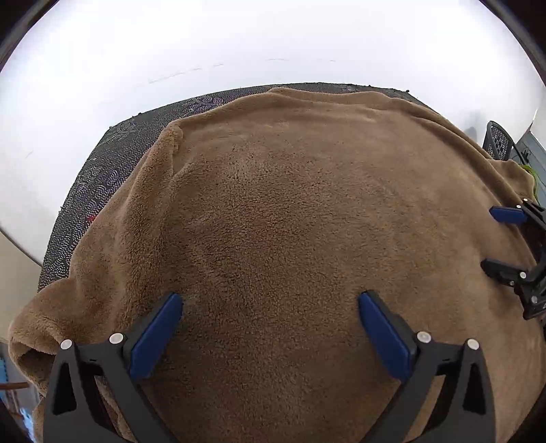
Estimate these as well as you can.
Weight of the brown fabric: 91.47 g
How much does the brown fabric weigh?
The brown fabric weighs 91.47 g.

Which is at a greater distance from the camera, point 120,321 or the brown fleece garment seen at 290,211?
Seen from the camera, of point 120,321 and the brown fleece garment seen at 290,211 the further one is the brown fleece garment seen at 290,211.

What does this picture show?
A brown piece of soft fabric lies spread over a dark speckled surface, with black and blue gripper fingers reaching in from the bottom and right edges.

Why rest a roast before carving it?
Resting lets the juices settle so the meat stays moist when it is cut.

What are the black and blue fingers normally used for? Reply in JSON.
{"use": "gripping and holding objects"}

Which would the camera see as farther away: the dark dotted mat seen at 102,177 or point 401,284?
Between the dark dotted mat seen at 102,177 and point 401,284, the greater distance from the camera belongs to the dark dotted mat seen at 102,177.

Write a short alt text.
Gripper fingers with blue tips rest over a spread-out brown cloth.

